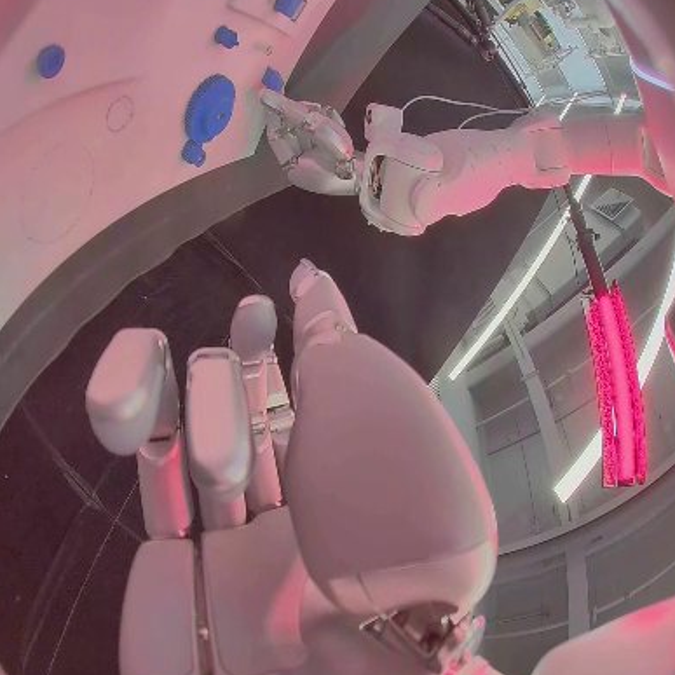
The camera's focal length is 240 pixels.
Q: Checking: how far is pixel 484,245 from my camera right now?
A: 1157 millimeters
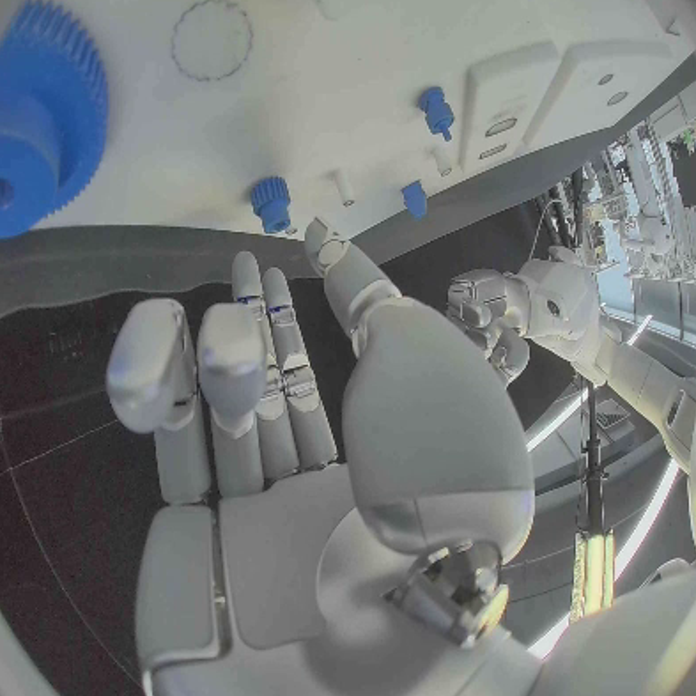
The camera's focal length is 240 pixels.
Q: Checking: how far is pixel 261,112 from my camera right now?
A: 70 millimeters
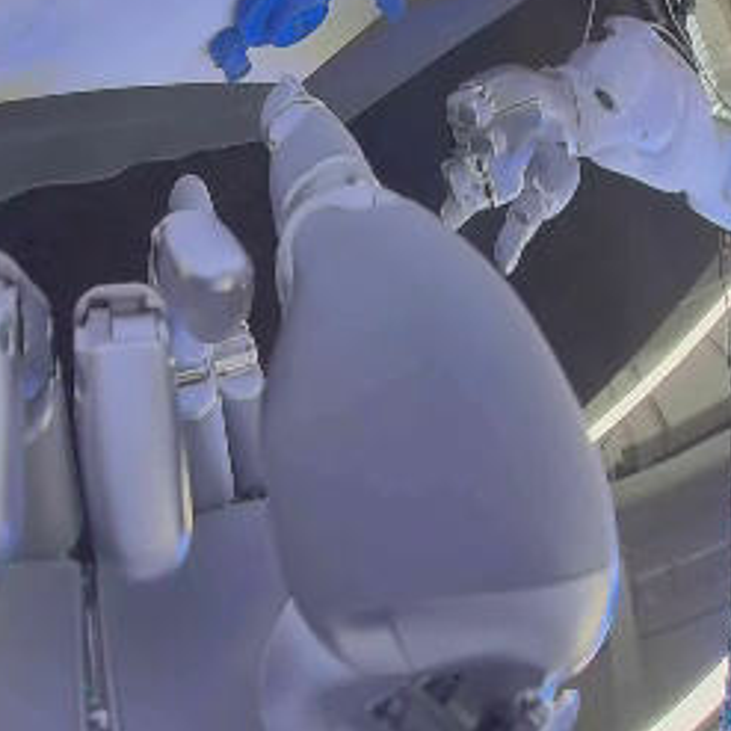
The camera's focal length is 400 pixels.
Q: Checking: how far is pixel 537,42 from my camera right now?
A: 628 millimeters
